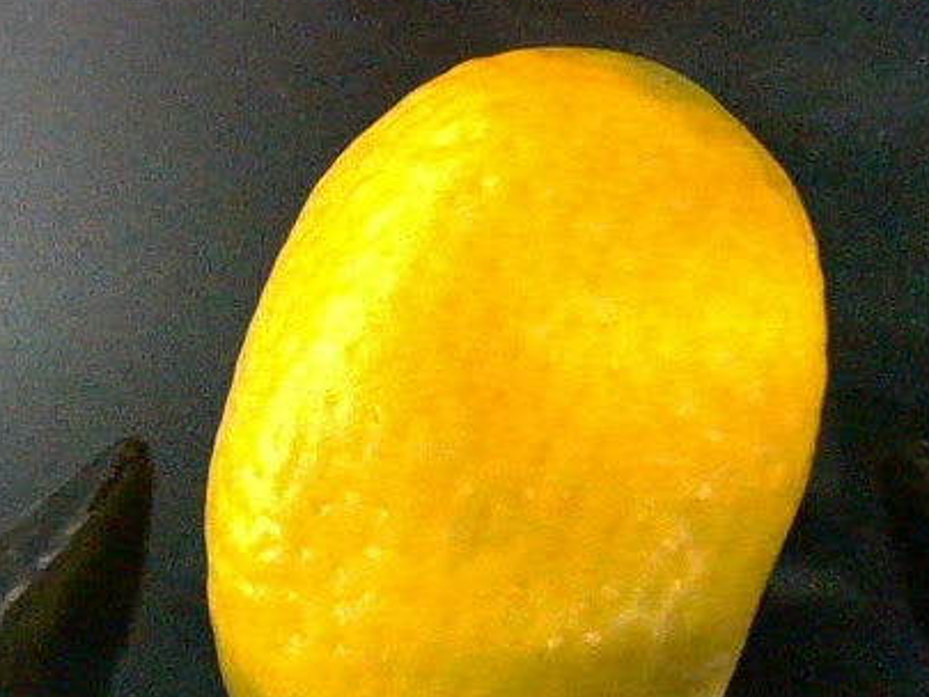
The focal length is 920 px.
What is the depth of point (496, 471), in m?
0.068
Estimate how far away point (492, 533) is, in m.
0.067
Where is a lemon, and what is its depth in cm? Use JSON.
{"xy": [519, 445], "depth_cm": 6.8}
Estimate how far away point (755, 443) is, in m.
0.071
